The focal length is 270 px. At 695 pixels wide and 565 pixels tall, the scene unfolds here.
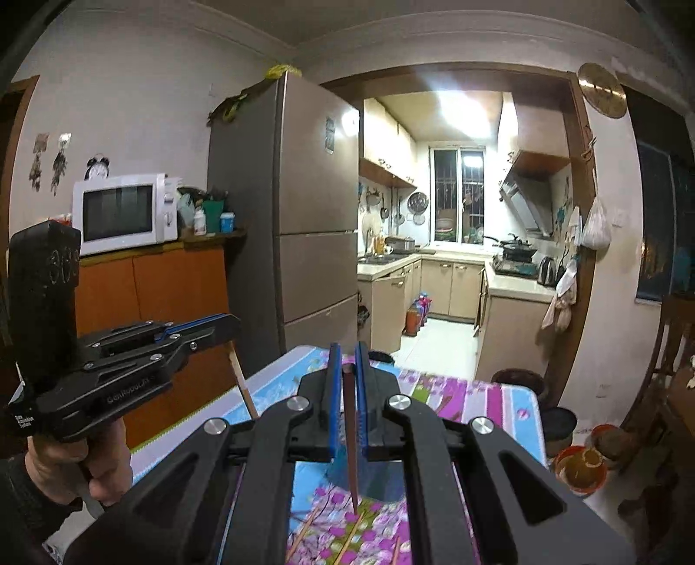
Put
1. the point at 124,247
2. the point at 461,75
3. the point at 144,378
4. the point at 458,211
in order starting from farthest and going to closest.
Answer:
the point at 458,211
the point at 461,75
the point at 124,247
the point at 144,378

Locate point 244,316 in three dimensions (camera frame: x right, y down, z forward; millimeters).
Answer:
(-483, 134, 1171)

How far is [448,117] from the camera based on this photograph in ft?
7.381

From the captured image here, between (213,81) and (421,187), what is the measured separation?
9.451 ft

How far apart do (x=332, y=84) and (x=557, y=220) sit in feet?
6.164

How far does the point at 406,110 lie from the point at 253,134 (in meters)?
1.952

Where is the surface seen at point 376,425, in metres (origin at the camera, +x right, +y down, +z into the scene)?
(0.008, 0.041, 0.072)

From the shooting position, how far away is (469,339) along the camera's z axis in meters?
2.573

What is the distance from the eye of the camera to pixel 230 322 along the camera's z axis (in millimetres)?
168

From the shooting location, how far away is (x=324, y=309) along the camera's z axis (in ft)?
4.020

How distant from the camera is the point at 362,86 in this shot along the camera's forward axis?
1359 mm

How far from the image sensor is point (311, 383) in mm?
94

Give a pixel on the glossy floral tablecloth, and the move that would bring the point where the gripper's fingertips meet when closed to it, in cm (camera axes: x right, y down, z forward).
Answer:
[474,399], offset (32.0, 24.9, 45.5)

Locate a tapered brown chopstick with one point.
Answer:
[351,439]

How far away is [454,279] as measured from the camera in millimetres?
2947

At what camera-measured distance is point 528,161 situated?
1.362 meters

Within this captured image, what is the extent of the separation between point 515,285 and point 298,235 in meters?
1.431

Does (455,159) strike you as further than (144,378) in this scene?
Yes

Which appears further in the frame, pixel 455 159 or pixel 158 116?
pixel 455 159
